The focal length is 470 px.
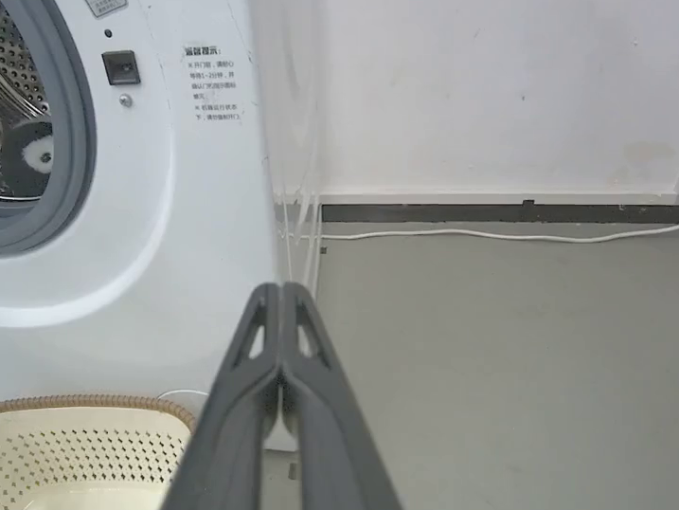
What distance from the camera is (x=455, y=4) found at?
2.441 ft

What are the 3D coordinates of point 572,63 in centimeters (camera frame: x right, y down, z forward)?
(36.6, -30.6, 79.6)

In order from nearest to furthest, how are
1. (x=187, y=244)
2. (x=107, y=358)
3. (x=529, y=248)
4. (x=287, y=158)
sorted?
(x=187, y=244) → (x=287, y=158) → (x=107, y=358) → (x=529, y=248)

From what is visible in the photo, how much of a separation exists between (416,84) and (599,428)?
1.903 ft

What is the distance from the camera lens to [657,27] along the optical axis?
2.515 ft

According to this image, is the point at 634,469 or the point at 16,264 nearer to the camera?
the point at 16,264

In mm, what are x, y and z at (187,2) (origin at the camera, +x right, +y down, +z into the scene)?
(-88, -146, 259)

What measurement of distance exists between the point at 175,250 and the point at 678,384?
27.52 inches

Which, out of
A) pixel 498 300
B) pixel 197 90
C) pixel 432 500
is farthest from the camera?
pixel 498 300

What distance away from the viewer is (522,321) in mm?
774

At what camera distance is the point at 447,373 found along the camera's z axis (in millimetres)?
696

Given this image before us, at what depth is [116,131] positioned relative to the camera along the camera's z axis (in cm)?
32.8

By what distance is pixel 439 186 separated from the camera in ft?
3.03

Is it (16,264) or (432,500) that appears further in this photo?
(432,500)

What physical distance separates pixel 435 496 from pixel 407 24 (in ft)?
2.23

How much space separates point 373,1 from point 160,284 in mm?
584

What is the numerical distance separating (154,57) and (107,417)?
15.01 inches

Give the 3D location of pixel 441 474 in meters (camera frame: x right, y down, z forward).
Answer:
(0.123, 0.266, 0.575)

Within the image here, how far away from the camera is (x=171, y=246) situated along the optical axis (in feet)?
1.20

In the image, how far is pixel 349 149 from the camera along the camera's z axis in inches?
34.67

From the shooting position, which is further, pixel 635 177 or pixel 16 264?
pixel 635 177

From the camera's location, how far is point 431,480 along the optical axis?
1.870 ft

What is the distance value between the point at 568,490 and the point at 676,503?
0.12m
